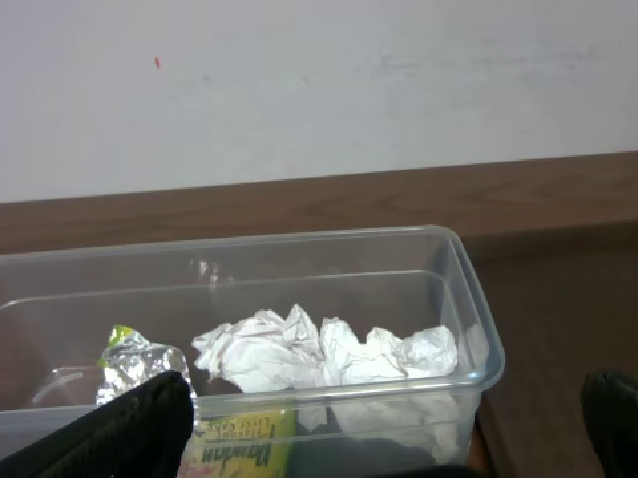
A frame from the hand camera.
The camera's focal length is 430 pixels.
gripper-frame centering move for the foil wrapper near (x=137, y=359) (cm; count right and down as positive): (-16, 12)
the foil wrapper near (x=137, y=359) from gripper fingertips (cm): 24
